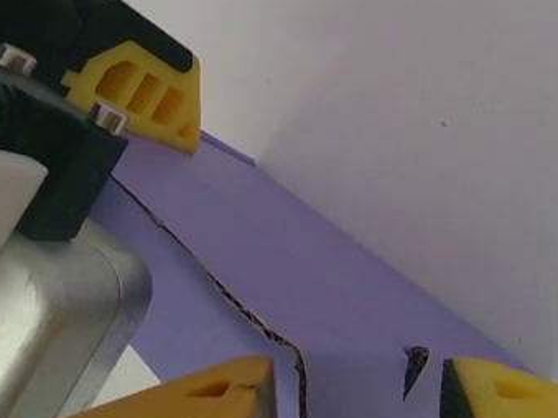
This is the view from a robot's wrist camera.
**How far back from the lens is the point at (195, 99) in millimeters? Digits only.**
228

**Straight-line distance, the point at (195, 99) to the point at (525, 74) in millimeters? Digits only.**
122

**Give me the depth of the point at (458, 12). [millimeters] Digits only.**
250

**Need depth of the point at (506, 117) from the camera. [millimeters] Digits only.**
229

**For my depth test, please say which of the point at (544, 354) and the point at (483, 32) is the farther object.**
point at (483, 32)

